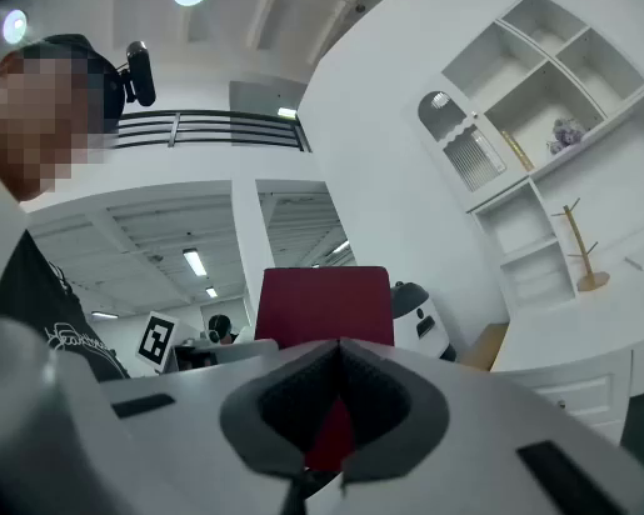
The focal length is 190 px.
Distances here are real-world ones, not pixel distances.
How much is the distance from pixel column 305, row 74 to pixel column 276, row 94?
3.0 ft
Need the farther of pixel column 246, row 181 and pixel column 305, row 74 from the camera.
Farther: pixel column 305, row 74
I need to know: is pixel column 168, row 188 over 7 ft from the camera?
no
Nearer to camera: pixel column 214, row 230, or pixel column 276, row 94?
Pixel column 214, row 230, I think.
